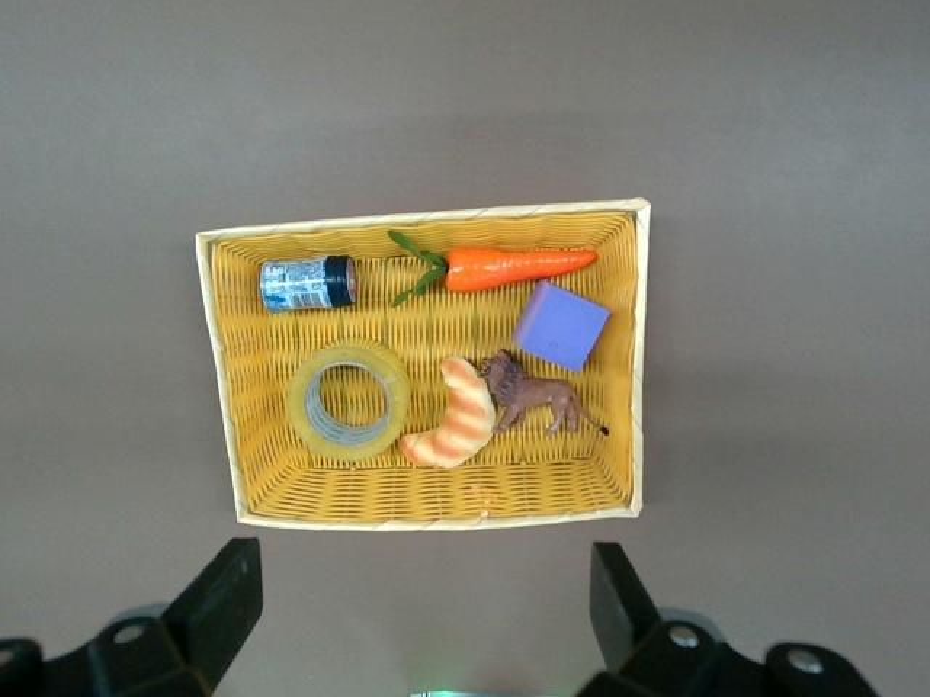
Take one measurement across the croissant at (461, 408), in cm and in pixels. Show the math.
True span ≈ 10.2 cm
Opposite edges: (431, 465), (479, 375)
Apparent span = √((479 − 431)² + (465 − 375)²) = 102 px
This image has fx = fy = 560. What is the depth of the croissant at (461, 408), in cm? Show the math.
Depth = focal length × true span ÷ apparent span = 560 × 10.2 ÷ 102 = 56.0 cm
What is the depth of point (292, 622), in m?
0.629
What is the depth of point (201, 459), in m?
0.592
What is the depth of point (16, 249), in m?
0.551
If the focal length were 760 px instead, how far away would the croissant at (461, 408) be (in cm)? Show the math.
Depth = focal length × true span ÷ apparent span = 760 × 10.2 ÷ 102 = 76.0 cm
